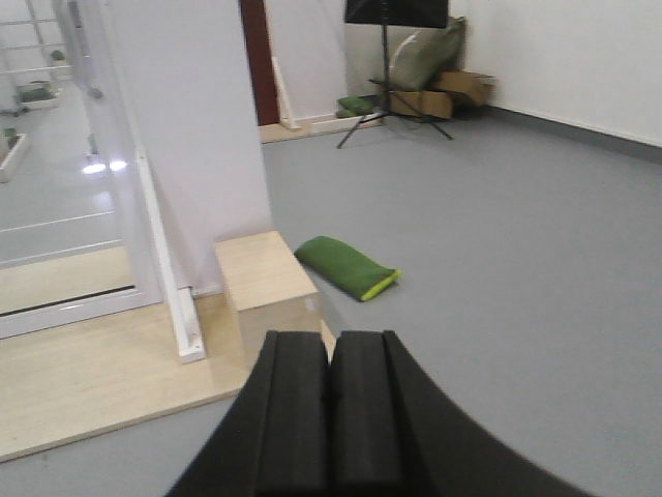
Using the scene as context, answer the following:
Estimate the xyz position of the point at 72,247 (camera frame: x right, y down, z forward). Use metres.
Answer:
(-0.870, 0.044, 1.743)

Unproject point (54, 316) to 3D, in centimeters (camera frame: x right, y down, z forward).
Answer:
(-95.7, 28.2, 179.2)

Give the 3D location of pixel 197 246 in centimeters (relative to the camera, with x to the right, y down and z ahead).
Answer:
(-48.7, 4.4, 187.2)

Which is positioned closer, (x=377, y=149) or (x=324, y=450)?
(x=324, y=450)

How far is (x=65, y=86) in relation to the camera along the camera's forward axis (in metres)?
1.568

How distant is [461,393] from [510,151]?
2.271 m

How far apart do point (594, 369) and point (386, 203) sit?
1.405 metres

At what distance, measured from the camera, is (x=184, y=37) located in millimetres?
1629

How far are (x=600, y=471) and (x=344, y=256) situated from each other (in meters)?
1.136

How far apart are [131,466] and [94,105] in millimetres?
1054

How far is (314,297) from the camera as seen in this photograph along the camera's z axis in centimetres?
148.7

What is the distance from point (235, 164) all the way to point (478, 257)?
101.7 cm

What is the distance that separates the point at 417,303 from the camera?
178.8 cm

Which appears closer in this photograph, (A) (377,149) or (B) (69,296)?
(B) (69,296)

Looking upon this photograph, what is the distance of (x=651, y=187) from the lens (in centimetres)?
256.4

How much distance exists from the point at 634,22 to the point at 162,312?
2.797 metres

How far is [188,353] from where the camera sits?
5.101 feet

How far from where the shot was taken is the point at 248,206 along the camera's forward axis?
1.880m

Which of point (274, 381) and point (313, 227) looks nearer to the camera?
point (274, 381)

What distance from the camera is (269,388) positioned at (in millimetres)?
105

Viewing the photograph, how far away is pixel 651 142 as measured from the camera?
9.423 feet

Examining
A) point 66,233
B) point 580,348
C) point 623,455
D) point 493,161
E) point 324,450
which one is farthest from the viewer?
point 493,161

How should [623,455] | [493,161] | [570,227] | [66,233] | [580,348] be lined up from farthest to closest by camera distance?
[493,161]
[570,227]
[66,233]
[580,348]
[623,455]
